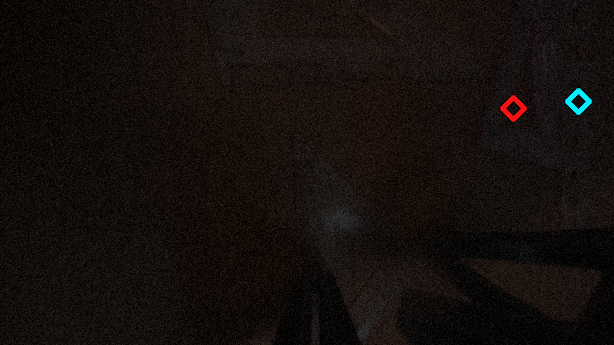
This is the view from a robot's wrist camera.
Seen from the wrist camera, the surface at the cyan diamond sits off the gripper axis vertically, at 53 millimeters up.
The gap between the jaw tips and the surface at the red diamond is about 123 millimeters.
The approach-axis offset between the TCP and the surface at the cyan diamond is 64 millimeters.
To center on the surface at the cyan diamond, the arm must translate right.
